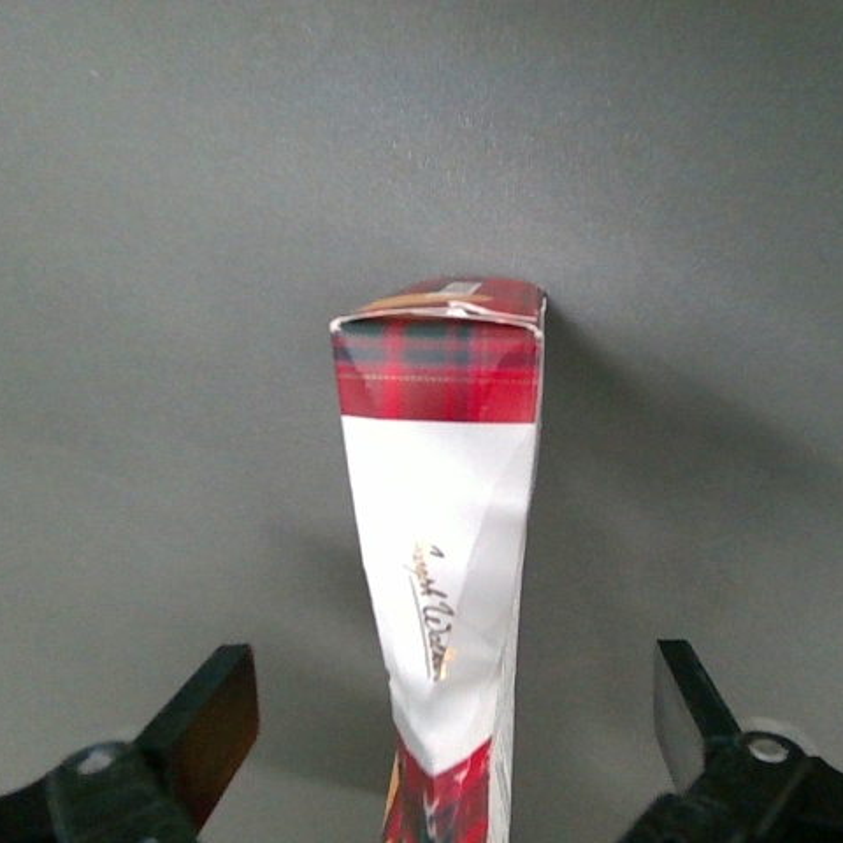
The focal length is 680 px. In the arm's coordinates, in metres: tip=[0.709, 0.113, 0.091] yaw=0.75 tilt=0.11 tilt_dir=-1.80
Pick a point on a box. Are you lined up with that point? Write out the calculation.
Box: at (441, 508)
Going straight down, the gripper lands at: (449, 648)
Error right in the picture ≈ 0.004 m
Error up in the picture ≈ 0.044 m
Picture right, in the arm's axes = (cos(yaw), sin(yaw)) = (cos(0.75), sin(0.75)) = (0.732, 0.682)
Picture up, in the arm's axes = (-sin(yaw), cos(yaw)) = (-0.682, 0.732)
Move = error right × picture right + error up × picture up = 0.004 × (0.732, 0.682) + 0.044 × (-0.682, 0.732) = (-0.027, 0.035) m
Goal = tip + move = (0.709, 0.113) + (-0.027, 0.035) = (0.682, 0.148) m
Length of the move = √((-0.027)² + 0.035²) = 0.044 m
Lined up (within 0.02 m)? 0.044 ≥ 0.02, so no
